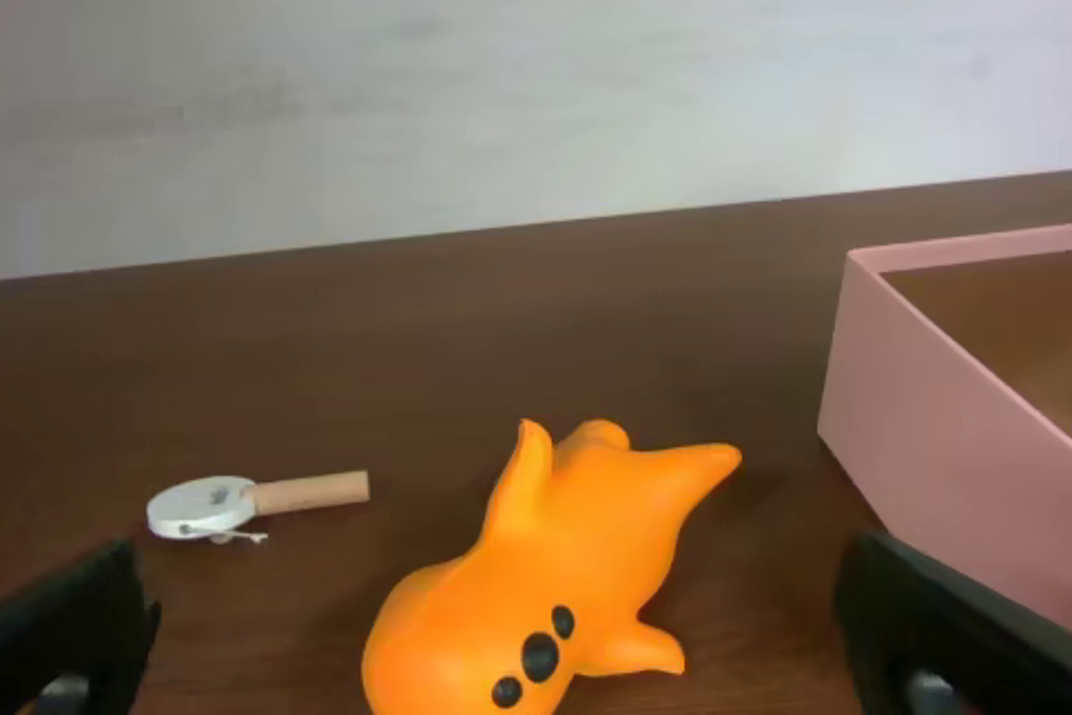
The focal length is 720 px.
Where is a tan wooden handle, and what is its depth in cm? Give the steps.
Pixel: (333, 490)
Edges: (254, 500), (368, 485)
Size in pixels = sqrt((368 - 254)^2 + (500 - 485)^2) = 115 px
True size: about 5.3 cm
Depth = focal length * true size / size in pixels = 720 * 5.3 / 115 = 33.2 cm
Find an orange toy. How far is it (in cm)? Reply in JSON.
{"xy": [510, 618], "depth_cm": 21.4}
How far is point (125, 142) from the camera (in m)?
0.573
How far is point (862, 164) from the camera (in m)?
0.607
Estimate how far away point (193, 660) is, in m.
0.281
